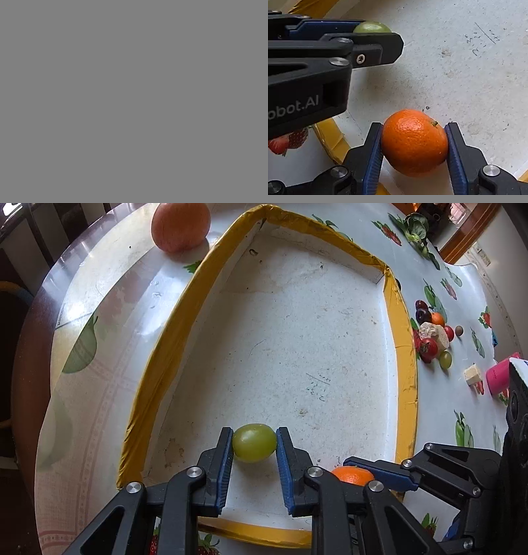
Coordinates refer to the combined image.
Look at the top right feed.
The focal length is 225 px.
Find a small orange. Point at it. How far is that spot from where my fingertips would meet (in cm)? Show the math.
Where the fingertips would meet: at (414, 133), depth ≈ 12.9 cm
Small orange: at (415, 142), depth ≈ 9.8 cm
Ahead = object depth - fingertip depth = 9.8 - 12.9 = -3.1 cm
Right of the fingertips ≈ 0.0 cm
Down from the fingertips ≈ -0.5 cm
Total distance = sqrt(ahead^2 + right^2 + down^2) = sqrt((-3.1)^2 + 0.0^2 + (-0.5)^2) = 3.1 cm
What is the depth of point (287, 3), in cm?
19.0
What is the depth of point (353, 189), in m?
0.070
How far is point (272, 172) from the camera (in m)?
0.163
